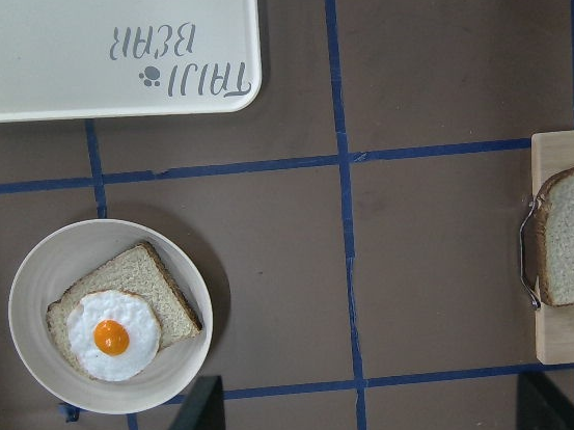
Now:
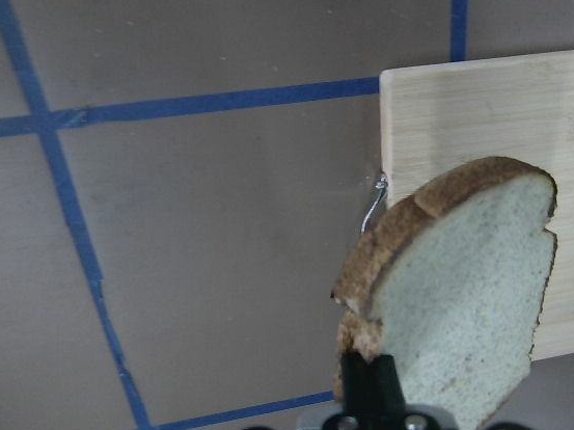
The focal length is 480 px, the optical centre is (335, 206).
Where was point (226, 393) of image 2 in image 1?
[419, 356]
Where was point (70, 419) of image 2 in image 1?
[314, 362]
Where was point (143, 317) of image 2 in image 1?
[374, 287]
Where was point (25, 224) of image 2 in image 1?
[320, 218]
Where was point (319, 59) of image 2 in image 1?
[495, 127]
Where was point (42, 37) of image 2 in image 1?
[351, 114]
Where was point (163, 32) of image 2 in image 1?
[412, 112]
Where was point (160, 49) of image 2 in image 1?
[409, 120]
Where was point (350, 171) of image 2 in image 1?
[512, 196]
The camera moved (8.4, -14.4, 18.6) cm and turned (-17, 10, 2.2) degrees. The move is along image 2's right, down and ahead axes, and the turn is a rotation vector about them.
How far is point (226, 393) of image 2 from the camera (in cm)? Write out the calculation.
Same point in image 1: (419, 356)
Lens distortion: small
Without the rotation = (419, 356) rotated by (17, -10, -2.2) degrees = (335, 206)
Shift in y = 206 − 393 = -187 px
Pixels from centre = 206 − 206 = 0 px
Depth = (focal length × move down − pixels from centre × move ahead) ÷ shift = (480 × (-14.4) − 0 × 18.6) ÷ (-187) = (-6912 − 0) ÷ (-187) = -6912 ÷ (-187) = 37.0 cm
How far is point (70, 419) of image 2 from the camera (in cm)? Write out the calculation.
Same point in image 1: (314, 362)
Lens distortion: small
Without the rotation = (314, 362) rotated by (17, -10, -2.2) degrees = (234, 218)
Shift in y = 218 − 419 = -201 px
Pixels from centre = 218 − 206 = 12 px
Depth = (focal length × move down − pixels from centre × move ahead) ÷ shift = (480 × (-14.4) − 12 × 18.6) ÷ (-201) = (-6912 − 223.2) ÷ (-201) = -7135.2 ÷ (-201) = 35.5 cm
